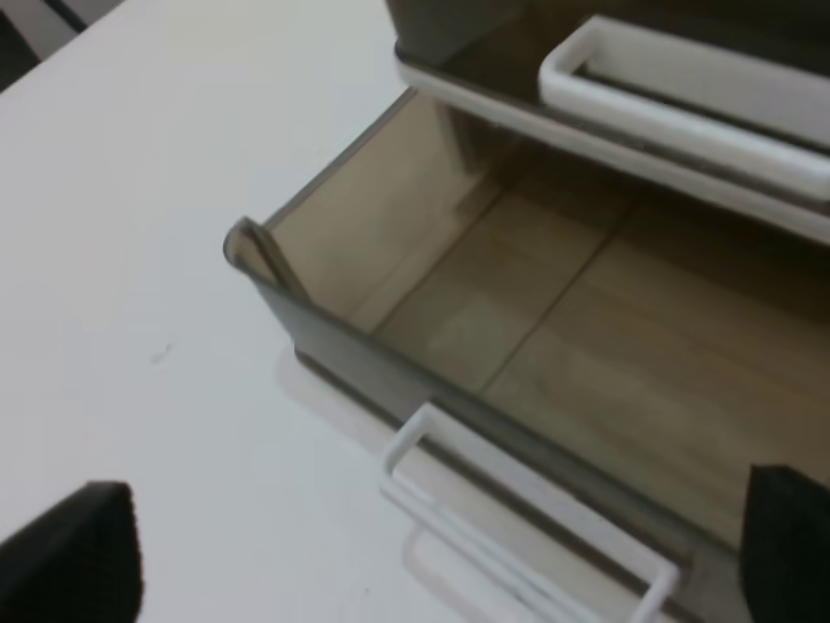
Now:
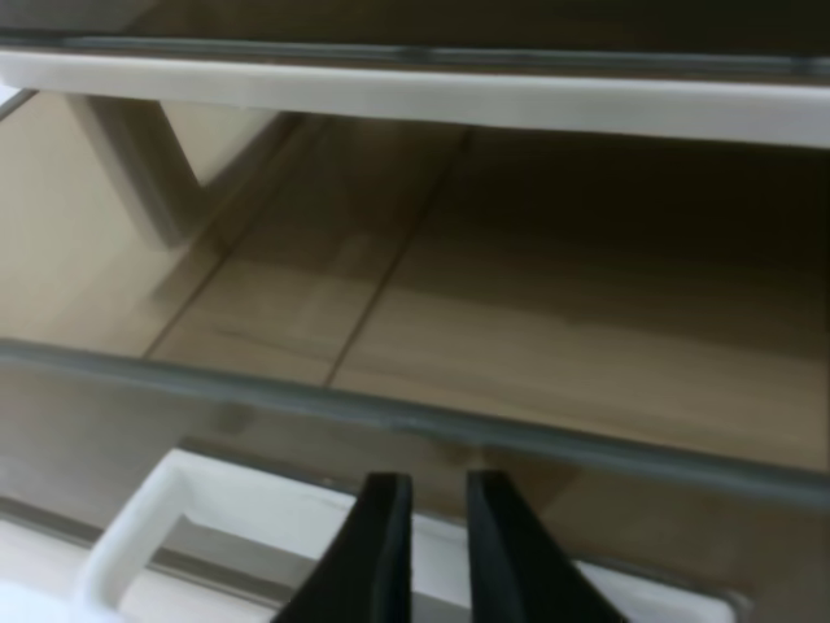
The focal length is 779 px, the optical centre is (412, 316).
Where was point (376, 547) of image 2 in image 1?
on the gripper
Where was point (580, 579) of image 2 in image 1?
on the gripper
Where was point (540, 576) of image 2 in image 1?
on the gripper
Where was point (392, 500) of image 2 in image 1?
on the gripper
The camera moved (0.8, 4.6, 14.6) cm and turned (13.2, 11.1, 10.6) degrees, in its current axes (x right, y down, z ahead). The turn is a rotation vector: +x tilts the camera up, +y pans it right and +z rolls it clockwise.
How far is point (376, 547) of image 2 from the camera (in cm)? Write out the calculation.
In image 1: it moves with the camera, so can't triangulate
Estimated depth ≈ 9.3 cm
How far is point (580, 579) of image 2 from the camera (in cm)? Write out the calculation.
In image 1: it moves with the camera, so can't triangulate
Estimated depth ≈ 8.6 cm
